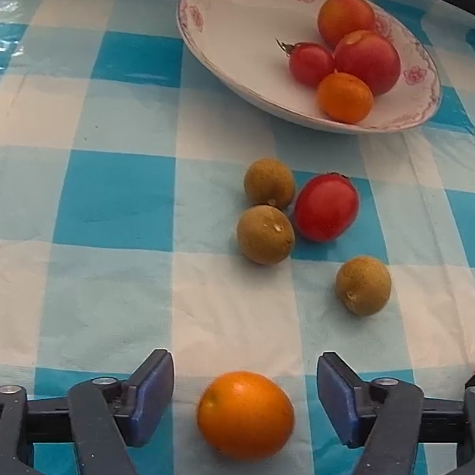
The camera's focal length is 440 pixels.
If the robot shifts sideways to the camera's left, does it go away from or toward the red tomato at pixel [326, 206]? away from
After turning this image 90 degrees to the left, is the red tomato at pixel [326, 206] in the bottom or top half? top
If the small orange at pixel [344, 96] were knocked straight sideways toward the closer of the photo's left and right edges, which edge would it head for, right or left? right
